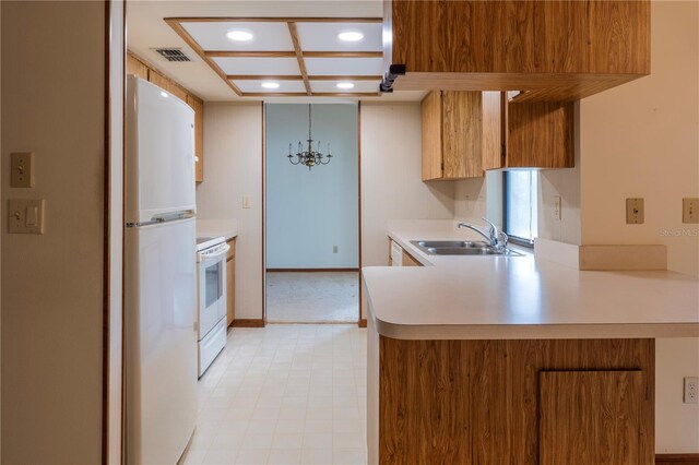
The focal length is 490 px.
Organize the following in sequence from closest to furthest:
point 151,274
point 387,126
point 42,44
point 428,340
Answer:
point 428,340
point 42,44
point 151,274
point 387,126

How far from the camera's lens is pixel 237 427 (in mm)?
2520

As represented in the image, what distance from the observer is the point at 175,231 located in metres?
2.12

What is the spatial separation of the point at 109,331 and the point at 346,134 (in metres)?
6.35

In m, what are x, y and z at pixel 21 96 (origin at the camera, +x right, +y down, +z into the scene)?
(-1.02, -0.42, 1.51)

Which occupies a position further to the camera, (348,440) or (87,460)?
(348,440)

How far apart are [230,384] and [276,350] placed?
73 cm

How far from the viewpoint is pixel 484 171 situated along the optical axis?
3.24 m

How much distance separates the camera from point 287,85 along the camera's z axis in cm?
383

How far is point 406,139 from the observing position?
4547 millimetres

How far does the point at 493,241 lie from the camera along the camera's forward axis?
3.10 metres

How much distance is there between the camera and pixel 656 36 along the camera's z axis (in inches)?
75.7

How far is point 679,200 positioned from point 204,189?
3.72 meters

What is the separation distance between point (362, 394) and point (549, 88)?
201 centimetres

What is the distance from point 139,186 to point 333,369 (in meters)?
2.06

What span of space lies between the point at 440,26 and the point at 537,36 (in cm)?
29

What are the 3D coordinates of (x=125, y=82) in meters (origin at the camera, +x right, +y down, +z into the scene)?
(-0.76, -0.51, 1.64)

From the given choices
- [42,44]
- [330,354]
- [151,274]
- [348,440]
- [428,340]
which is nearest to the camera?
[428,340]

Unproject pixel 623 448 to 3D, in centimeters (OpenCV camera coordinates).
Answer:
(74, 59, 132)

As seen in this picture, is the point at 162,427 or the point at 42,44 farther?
the point at 162,427

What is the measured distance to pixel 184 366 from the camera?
2.25m

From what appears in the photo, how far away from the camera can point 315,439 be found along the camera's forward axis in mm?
2395

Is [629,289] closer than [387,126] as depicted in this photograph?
Yes
